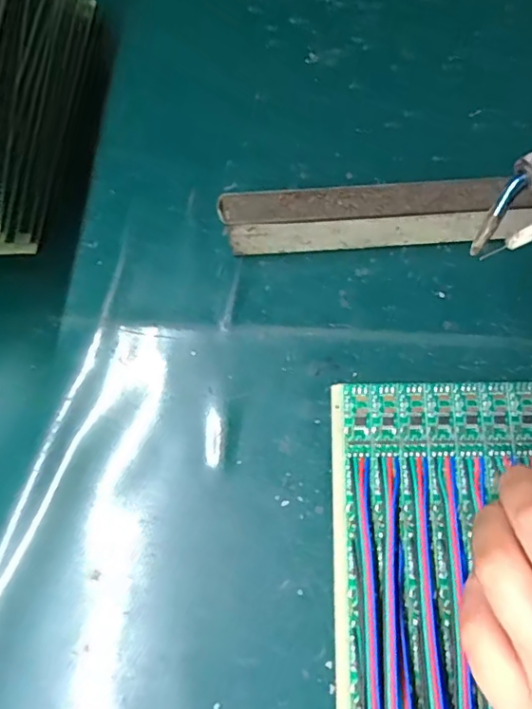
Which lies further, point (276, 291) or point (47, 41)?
point (47, 41)

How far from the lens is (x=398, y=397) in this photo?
22.8cm

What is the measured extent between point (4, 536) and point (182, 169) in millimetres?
194

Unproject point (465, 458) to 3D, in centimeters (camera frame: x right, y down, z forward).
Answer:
(8.6, 4.5, 21.6)

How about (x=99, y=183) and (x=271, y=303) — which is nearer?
(x=271, y=303)

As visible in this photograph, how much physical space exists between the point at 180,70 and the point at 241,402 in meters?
0.20

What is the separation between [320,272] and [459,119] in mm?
121

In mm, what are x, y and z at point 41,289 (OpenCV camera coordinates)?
(-105, -31, 269)

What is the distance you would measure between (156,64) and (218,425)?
0.722 feet

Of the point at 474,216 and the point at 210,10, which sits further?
the point at 210,10

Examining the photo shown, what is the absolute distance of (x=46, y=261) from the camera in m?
0.27

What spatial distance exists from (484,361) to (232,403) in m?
0.12

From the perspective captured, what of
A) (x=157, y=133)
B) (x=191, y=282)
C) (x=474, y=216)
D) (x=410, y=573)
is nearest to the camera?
(x=410, y=573)

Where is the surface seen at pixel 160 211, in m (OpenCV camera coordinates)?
(-0.051, -0.072, 0.277)

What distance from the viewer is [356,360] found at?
0.24m

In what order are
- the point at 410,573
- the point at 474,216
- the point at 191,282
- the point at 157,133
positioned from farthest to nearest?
the point at 157,133, the point at 191,282, the point at 474,216, the point at 410,573

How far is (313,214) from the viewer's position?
237 mm

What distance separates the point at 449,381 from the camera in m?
0.23

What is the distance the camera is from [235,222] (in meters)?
0.24

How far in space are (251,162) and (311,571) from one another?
0.670ft

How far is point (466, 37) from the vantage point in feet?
0.98

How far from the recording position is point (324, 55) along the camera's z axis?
0.30 metres

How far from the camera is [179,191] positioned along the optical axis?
28.2 cm
